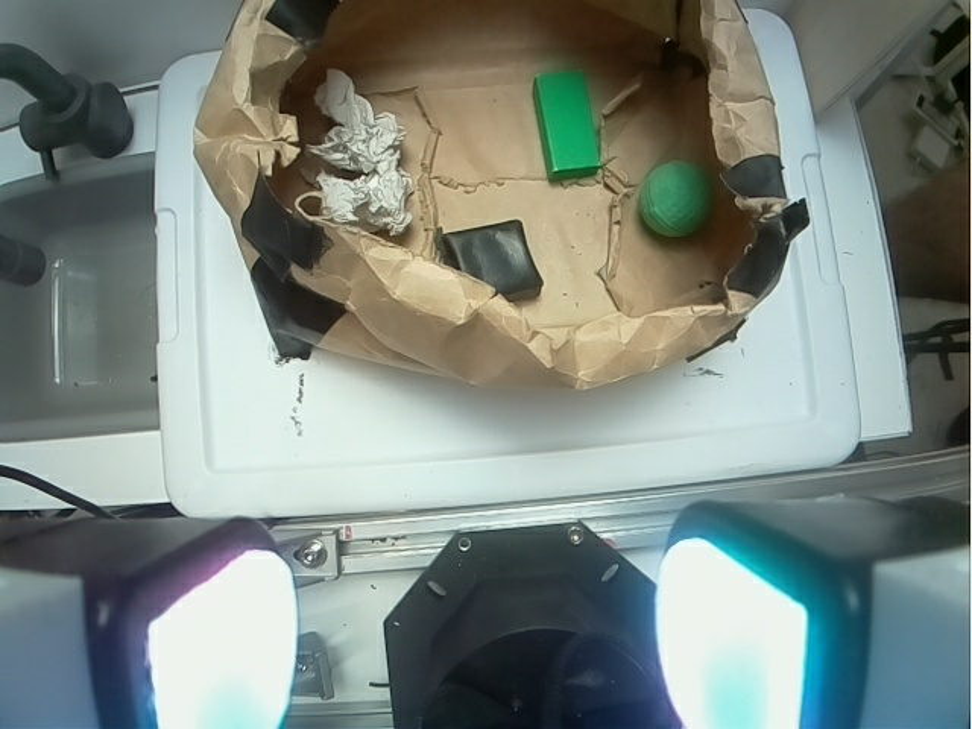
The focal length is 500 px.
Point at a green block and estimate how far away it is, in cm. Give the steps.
Pixel: (565, 123)
Edge pixels: (560, 71), (577, 178)
Span in the image = √((577 − 560)² + (178 − 71)²) = 108 px
True span ≈ 6.5 cm
Depth = focal length × true span ÷ span in the image = 500 × 6.5 ÷ 108 = 30.1 cm
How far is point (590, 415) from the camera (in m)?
0.285
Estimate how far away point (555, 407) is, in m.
0.286
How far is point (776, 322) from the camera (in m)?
0.290
